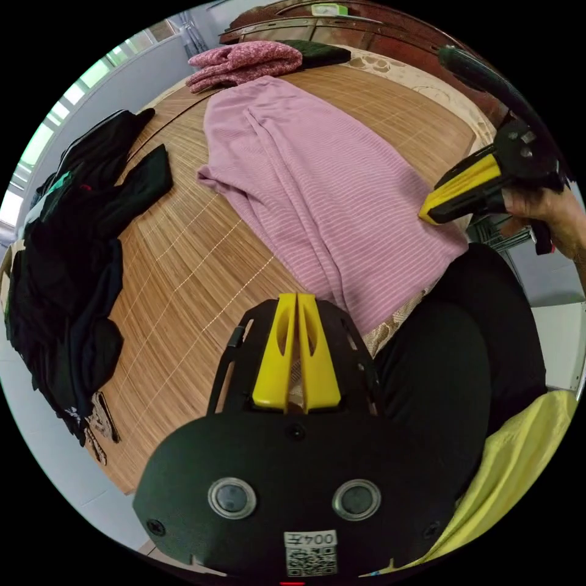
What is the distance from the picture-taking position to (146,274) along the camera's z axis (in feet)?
0.934

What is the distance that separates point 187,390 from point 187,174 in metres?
0.467

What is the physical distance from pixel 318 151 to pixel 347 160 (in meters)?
0.054

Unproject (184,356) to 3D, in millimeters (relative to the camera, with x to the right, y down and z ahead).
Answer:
(-191, 101, 256)

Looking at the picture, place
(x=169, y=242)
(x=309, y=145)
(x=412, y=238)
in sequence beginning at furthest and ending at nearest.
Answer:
(x=169, y=242)
(x=309, y=145)
(x=412, y=238)

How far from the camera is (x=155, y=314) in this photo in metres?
0.272

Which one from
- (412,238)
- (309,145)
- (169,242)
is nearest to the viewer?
(412,238)

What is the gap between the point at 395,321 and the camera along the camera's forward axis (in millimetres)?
240

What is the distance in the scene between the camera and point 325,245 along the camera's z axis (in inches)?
8.58

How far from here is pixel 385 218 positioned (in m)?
0.214

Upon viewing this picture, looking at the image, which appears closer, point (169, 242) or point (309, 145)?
point (309, 145)

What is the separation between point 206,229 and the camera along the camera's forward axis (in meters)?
0.275

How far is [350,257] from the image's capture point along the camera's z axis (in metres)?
0.209

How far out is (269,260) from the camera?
25.4 centimetres

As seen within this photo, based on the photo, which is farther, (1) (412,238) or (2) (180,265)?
(2) (180,265)

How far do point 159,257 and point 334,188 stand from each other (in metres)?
0.349

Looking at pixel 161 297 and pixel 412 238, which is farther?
pixel 161 297

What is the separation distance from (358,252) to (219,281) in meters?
0.212

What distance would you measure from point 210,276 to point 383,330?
28.7cm

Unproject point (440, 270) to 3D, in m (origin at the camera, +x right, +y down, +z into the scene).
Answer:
(0.222, -0.041, 0.204)

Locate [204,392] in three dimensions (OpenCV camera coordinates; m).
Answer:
(-0.154, 0.160, 0.245)

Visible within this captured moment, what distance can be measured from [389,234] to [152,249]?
443mm

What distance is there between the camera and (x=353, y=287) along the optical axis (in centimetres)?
20.8
